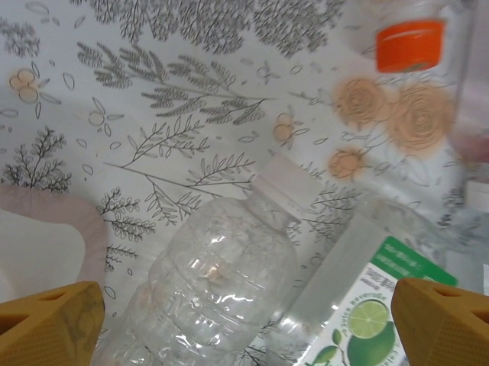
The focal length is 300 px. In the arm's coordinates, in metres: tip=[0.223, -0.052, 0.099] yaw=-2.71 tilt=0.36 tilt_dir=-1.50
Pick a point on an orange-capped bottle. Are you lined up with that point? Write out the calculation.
Orange-capped bottle: pixel (409, 46)
Where the gripper would land: (231, 238)
Offset right in the picture ≈ 0.086 m
Offset up in the picture ≈ 0.093 m
Picture right, in the arm's axes = (cos(yaw), sin(yaw)) = (cos(-2.71), sin(-2.71)) = (-0.908, -0.418)
Picture up, in the arm's axes = (-sin(yaw), cos(yaw)) = (0.418, -0.908)
Move = offset right · picture right + offset up · picture up = 0.086 · (-0.908, -0.418) + 0.093 · (0.418, -0.908) = (-0.039, -0.120) m
New position = tip + move = (0.223, -0.052) + (-0.039, -0.120) = (0.184, -0.172) m
Distance to move = √((-0.039)² + (-0.120)²) = 0.126 m
Lined up (within 0.02 m)? 0.126 ≥ 0.02, so no
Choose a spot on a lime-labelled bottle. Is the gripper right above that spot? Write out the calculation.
Lime-labelled bottle: pixel (367, 312)
Where the gripper would land: (231, 238)
Offset right in the picture ≈ 0.071 m
Offset up in the picture ≈ -0.042 m
Picture right, in the arm's axes = (cos(yaw), sin(yaw)) = (cos(-2.71), sin(-2.71)) = (-0.908, -0.418)
Picture up, in the arm's axes = (-sin(yaw), cos(yaw)) = (0.418, -0.908)
Move = offset right · picture right + offset up · picture up = 0.071 · (-0.908, -0.418) + (-0.042) · (0.418, -0.908) = (-0.082, 0.008) m
New position = tip + move = (0.223, -0.052) + (-0.082, 0.008) = (0.141, -0.044) m
Distance to move = √((-0.082)² + 0.008²) = 0.082 m
Lined up (within 0.02 m)? 0.082 ≥ 0.02, so no
